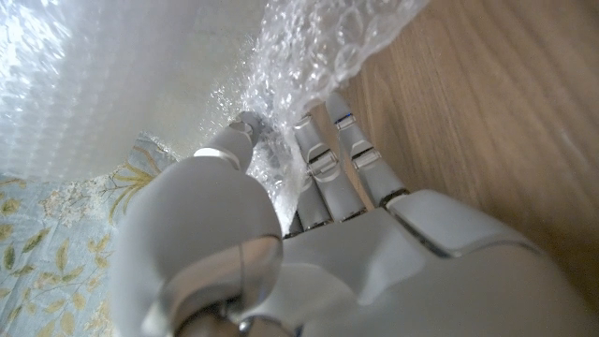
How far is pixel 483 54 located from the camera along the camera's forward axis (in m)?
0.11

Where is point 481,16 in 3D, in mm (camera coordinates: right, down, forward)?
(103, -80, 115)

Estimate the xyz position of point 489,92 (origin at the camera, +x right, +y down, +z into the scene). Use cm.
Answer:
(10.0, -3.9, 10.8)

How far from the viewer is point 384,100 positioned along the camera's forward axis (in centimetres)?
20.1

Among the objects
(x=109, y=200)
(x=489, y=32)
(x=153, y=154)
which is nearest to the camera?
(x=489, y=32)

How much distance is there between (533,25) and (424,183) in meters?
0.09

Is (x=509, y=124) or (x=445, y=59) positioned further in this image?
(x=445, y=59)

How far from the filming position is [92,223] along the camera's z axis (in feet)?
1.35

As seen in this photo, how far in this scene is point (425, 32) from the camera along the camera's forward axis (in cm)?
15.5

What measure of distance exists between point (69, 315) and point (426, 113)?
570 mm

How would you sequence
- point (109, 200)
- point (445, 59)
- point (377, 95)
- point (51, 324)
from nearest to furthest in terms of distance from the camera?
1. point (445, 59)
2. point (377, 95)
3. point (51, 324)
4. point (109, 200)

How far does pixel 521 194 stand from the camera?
0.09 meters

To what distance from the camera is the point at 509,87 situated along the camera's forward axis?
0.10m

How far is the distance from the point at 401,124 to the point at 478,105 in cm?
6.1

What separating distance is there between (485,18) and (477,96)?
0.130 feet

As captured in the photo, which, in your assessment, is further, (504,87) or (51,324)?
(51,324)

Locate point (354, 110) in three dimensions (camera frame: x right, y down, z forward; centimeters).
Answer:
(7.6, -7.4, 26.6)

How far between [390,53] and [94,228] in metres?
0.56

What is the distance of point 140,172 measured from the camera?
1.544 feet

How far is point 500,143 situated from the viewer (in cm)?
10.0

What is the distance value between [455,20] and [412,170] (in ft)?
0.30

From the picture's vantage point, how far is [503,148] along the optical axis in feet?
0.33

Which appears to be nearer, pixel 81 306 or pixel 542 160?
pixel 542 160
